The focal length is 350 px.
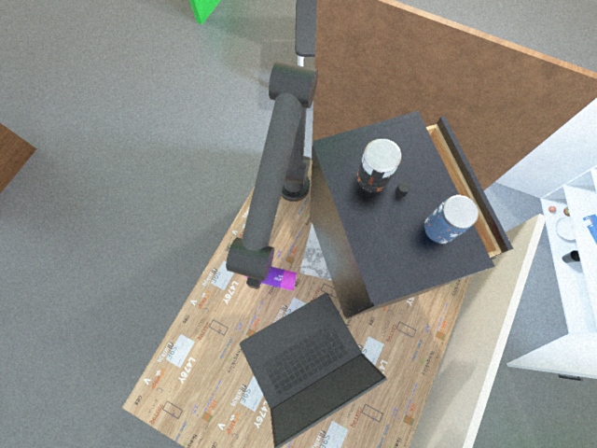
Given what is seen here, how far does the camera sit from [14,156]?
214.6 centimetres

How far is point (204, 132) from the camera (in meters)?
2.28

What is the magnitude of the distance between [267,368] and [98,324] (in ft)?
4.08

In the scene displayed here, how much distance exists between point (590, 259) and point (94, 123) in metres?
2.97

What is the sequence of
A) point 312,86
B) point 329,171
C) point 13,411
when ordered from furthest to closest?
point 13,411, point 312,86, point 329,171

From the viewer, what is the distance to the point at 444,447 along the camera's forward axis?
946mm

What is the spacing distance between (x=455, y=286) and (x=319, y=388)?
59.2 centimetres

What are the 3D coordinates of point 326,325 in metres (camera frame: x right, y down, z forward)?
(0.097, 0.345, 1.207)

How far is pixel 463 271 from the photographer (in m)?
0.74

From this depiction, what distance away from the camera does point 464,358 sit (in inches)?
42.39

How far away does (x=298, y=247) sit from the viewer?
4.280ft

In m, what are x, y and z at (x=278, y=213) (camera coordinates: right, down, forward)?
(-0.076, -0.041, 1.347)

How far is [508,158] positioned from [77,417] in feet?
7.64

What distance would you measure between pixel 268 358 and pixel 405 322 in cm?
48.3

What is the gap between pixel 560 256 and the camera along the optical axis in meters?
1.99

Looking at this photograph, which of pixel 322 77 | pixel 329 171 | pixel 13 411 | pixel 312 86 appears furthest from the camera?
pixel 13 411

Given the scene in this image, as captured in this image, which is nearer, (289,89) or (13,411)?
(289,89)

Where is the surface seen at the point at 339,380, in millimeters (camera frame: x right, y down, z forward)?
(124, 478, 1082)

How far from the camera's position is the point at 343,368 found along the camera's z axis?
1.14 metres

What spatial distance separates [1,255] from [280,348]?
1889 mm

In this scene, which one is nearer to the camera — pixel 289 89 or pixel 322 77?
pixel 289 89

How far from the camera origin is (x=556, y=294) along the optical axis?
193.1 centimetres
